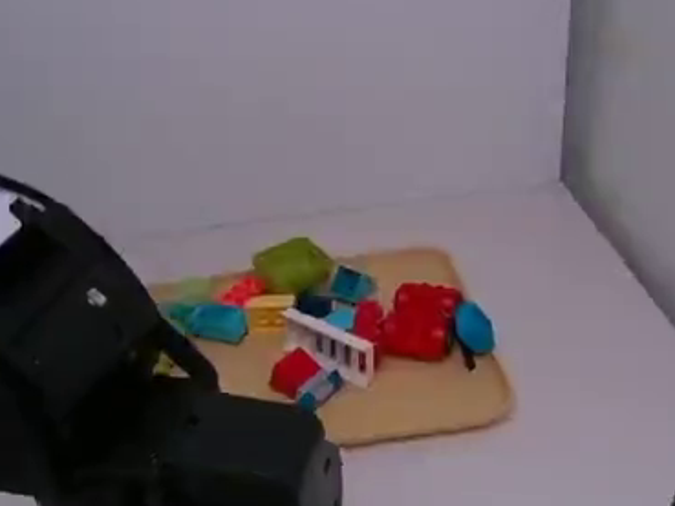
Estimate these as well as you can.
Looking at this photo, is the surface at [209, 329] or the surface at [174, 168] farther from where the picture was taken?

the surface at [174, 168]

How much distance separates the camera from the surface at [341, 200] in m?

0.903m

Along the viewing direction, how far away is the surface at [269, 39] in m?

0.795m

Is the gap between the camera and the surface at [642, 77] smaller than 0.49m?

no

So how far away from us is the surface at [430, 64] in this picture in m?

0.827m

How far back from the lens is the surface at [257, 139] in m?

0.853m

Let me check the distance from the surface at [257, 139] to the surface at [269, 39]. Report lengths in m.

0.119m

